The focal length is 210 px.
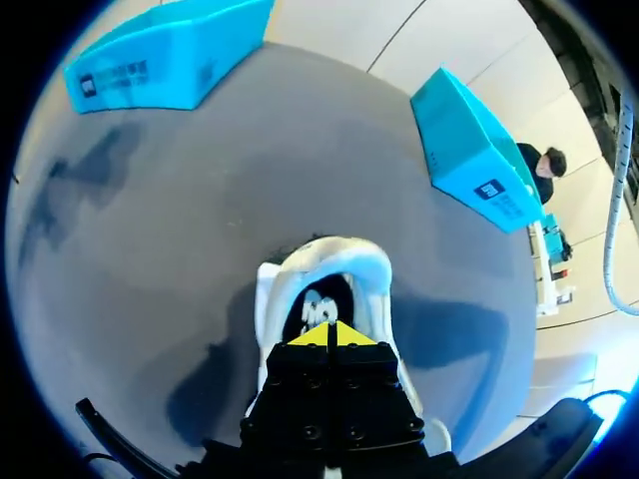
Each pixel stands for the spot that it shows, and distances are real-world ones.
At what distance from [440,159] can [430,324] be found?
280 mm

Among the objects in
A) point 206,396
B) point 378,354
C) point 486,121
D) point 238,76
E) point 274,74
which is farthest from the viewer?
point 486,121

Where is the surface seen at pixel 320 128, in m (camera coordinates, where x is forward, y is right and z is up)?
(0.275, -0.018, 0.172)

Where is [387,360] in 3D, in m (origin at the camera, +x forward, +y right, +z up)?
(0.072, 0.021, -0.046)

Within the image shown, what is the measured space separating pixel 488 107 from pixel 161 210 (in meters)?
2.416

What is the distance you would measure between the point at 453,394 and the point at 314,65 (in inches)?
27.22

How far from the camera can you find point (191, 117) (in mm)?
199

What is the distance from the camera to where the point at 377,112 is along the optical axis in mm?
348

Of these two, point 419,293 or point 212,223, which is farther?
point 419,293

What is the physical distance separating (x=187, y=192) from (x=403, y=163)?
323mm

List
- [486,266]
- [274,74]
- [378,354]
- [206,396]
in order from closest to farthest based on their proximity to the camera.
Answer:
1. [378,354]
2. [206,396]
3. [274,74]
4. [486,266]

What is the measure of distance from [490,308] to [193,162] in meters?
0.556

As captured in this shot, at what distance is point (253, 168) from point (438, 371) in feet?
1.222

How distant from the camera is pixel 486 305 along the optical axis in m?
0.327

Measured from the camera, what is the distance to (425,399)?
0.222m

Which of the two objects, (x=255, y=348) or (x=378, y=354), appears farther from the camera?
(x=255, y=348)

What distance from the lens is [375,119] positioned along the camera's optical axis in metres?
0.337

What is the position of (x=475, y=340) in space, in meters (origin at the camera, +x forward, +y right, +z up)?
(0.291, 0.260, -0.175)

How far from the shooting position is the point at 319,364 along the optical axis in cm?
7.0

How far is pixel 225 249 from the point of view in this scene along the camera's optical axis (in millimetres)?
185

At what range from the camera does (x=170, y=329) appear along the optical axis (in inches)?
5.60

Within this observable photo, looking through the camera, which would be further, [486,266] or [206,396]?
[486,266]

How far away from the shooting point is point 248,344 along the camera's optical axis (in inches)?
6.70
